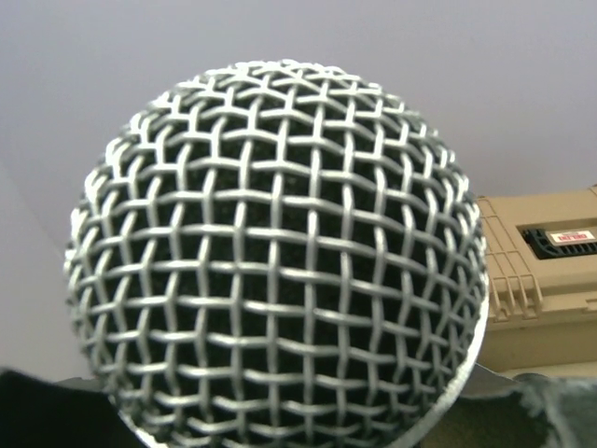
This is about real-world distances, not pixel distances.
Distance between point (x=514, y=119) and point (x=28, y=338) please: My estimate is 0.893 meters.
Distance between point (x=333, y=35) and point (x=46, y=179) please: My estimate is 0.509 meters.
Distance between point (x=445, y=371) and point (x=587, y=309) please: My estimate is 0.542 meters.
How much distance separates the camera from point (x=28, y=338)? About 0.626 meters from the camera.
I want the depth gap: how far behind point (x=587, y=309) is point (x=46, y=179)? 0.204 meters more distance.
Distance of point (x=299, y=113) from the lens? It's about 0.068 meters away.
